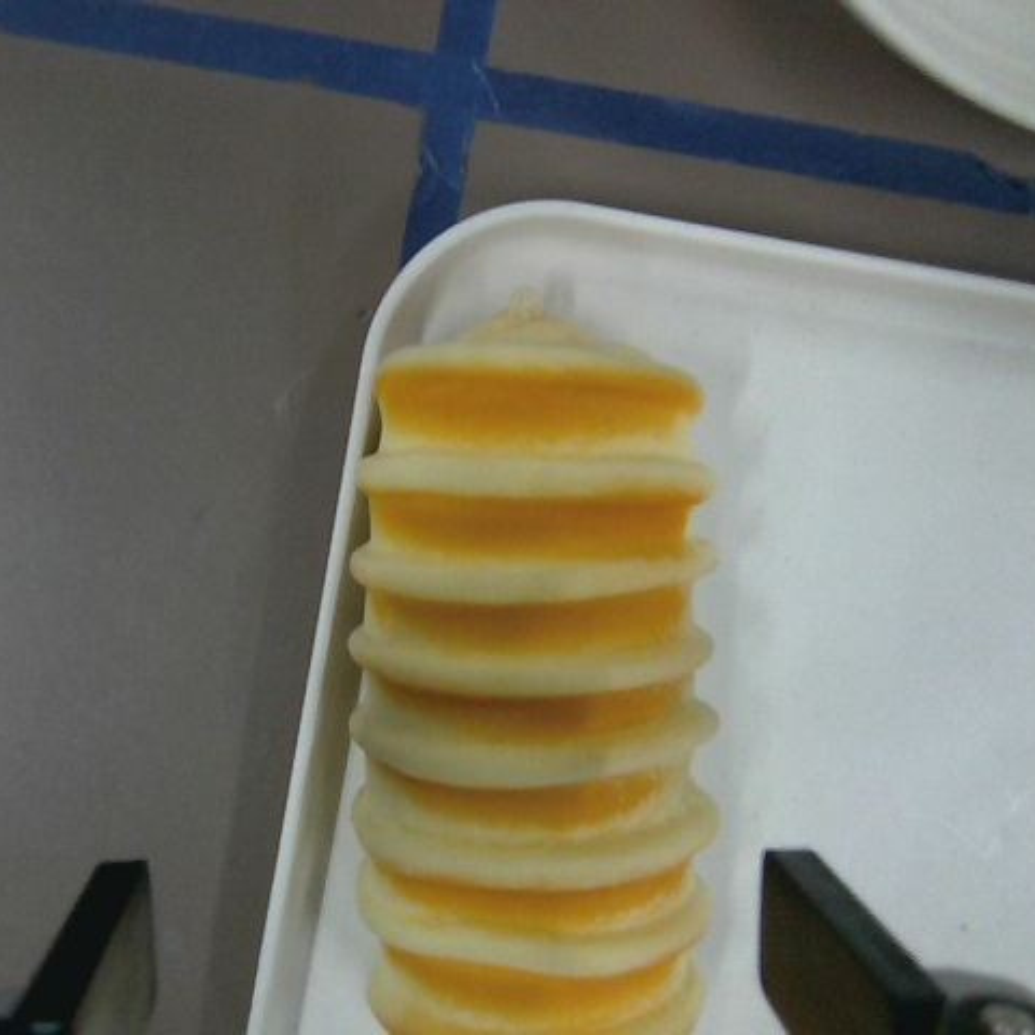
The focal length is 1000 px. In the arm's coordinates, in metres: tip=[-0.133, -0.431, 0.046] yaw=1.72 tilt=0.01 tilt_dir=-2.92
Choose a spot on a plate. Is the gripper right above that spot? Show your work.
Plate: at (880, 425)
Going straight down, the gripper lands at: (443, 841)
Offset right in the picture ~ 0.091 m
Offset up in the picture ~ 0.069 m
Picture right, in the arm's axes = (cos(yaw), sin(yaw)) = (cos(1.72), sin(1.72)) = (-0.149, 0.989)
Picture up, in the arm's axes = (-sin(yaw), cos(yaw)) = (-0.989, -0.149)
Move = offset right * picture right + offset up * picture up = 0.091 * (-0.149, 0.989) + 0.069 * (-0.989, -0.149) = (-0.082, 0.080) m
New position = tip + move = (-0.133, -0.431) + (-0.082, 0.080) = (-0.215, -0.351) m
Distance to move = sqrt((-0.082)**2 + 0.080**2) = 0.115 m
Lined up (within 0.02 m)? 0.115 >= 0.02, so no
